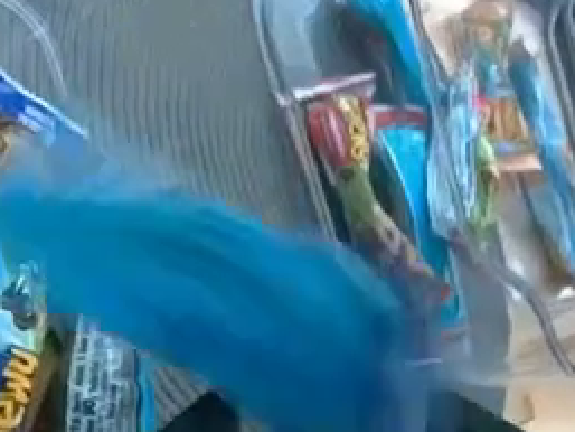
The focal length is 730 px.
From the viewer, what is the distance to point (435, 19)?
43.7 cm

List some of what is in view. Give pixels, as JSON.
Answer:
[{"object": "blurred blue bar", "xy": [215, 298]}]

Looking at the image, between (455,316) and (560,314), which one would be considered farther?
(560,314)

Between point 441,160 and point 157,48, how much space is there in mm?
173

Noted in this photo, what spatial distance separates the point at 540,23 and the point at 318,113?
11.33 inches

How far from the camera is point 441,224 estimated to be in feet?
1.212

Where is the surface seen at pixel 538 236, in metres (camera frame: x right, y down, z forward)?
(0.155, 0.013, 0.455)

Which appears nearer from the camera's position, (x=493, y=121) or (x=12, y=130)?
(x=12, y=130)

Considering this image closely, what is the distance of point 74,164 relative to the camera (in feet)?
0.765

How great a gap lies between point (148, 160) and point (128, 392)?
93 mm

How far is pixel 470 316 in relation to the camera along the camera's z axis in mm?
376

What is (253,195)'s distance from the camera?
0.290 m

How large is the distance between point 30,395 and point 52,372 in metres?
0.014

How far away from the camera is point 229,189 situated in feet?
0.927

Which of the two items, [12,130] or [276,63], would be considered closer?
[12,130]

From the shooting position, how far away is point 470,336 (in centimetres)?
37.1

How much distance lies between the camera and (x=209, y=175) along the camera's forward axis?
0.277 meters

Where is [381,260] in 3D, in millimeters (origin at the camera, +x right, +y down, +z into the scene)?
(43, 21, 336)
